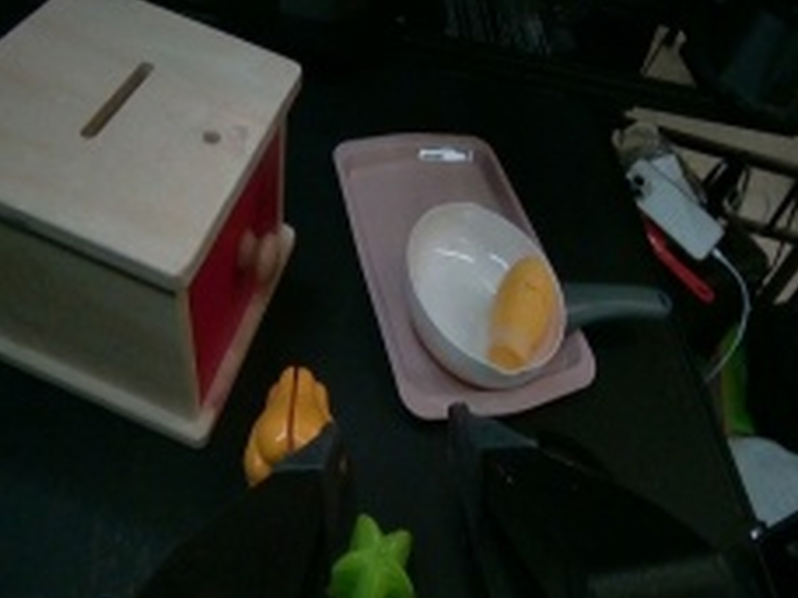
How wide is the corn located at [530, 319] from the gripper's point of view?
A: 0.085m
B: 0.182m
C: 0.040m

C: 0.040m

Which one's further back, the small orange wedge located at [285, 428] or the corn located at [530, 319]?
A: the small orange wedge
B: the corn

B: the corn

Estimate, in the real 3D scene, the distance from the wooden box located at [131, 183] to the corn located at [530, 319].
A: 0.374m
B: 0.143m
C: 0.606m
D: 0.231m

D: 0.231m

